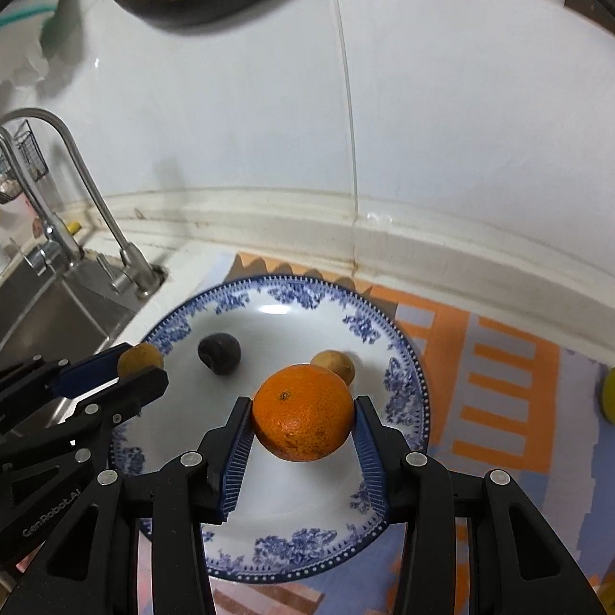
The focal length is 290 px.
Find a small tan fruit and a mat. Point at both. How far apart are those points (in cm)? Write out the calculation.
Small tan fruit: pixel (341, 364), depth ≈ 16.7 cm
Mat: pixel (502, 379), depth ≈ 16.4 cm
Gap in the image plane ≈ 11.6 cm
Depth gap = 16.7 - 16.4 = 0.3 cm
Distance = √(gap in the image plane² + depth gap²) = √(11.6² + 0.3²) = 11.6 cm
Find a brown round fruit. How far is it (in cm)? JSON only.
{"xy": [139, 357], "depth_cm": 14.4}
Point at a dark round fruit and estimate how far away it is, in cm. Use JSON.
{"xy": [219, 353], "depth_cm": 18.6}
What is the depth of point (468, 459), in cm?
14.0
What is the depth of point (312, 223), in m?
0.240
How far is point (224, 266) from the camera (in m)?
0.274
